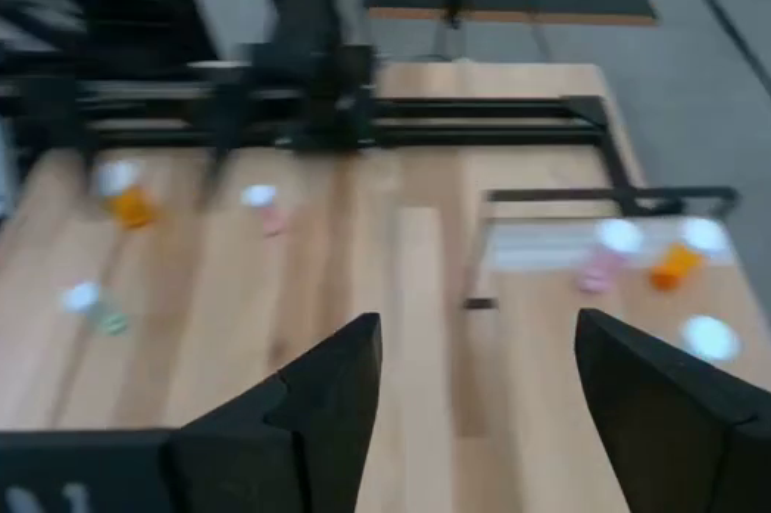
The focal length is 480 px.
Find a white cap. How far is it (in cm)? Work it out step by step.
Pixel: (711, 338)
Edges: (683, 338), (737, 338)
Size in the image = 737 - 683 = 54 px
Actual size ~ 3.1 cm
Depth = focal length * actual size / size in the image = 480 * 3.1 / 54 = 27.6 cm
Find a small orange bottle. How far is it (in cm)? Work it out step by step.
Pixel: (119, 174)
Edges: (113, 162), (135, 226)
Size in the image = sqrt((135 - 113)**2 + (226 - 162)**2) = 68 px
Actual size ~ 7.4 cm
Depth = focal length * actual size / size in the image = 480 * 7.4 / 68 = 52.2 cm
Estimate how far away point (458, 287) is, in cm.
52.0
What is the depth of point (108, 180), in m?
0.498
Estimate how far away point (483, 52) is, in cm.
212.1
